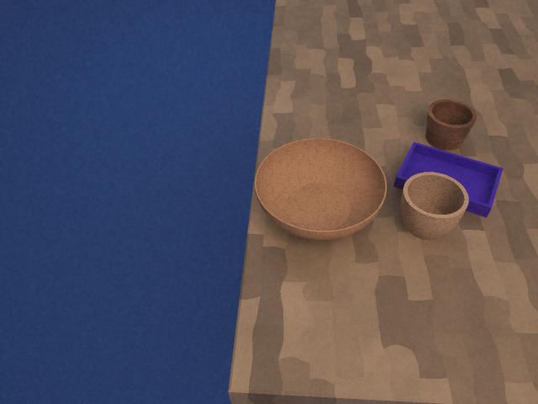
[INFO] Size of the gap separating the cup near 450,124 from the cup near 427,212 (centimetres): 8 centimeters
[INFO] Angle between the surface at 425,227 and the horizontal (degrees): 83 degrees
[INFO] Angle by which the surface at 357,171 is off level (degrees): 50 degrees
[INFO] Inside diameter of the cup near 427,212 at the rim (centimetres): 5 centimeters
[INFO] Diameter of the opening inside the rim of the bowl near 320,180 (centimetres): 12 centimeters
